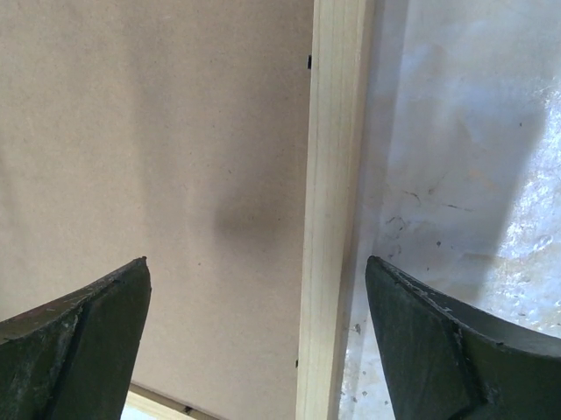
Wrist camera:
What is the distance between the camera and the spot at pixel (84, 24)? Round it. ~16 cm
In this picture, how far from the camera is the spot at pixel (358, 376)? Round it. ~17 cm
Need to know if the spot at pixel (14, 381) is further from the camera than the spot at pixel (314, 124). no
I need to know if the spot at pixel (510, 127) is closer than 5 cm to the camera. no
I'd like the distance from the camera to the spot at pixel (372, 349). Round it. ~16 cm
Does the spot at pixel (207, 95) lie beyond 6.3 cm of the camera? yes
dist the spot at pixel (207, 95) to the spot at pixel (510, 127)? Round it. ~11 cm
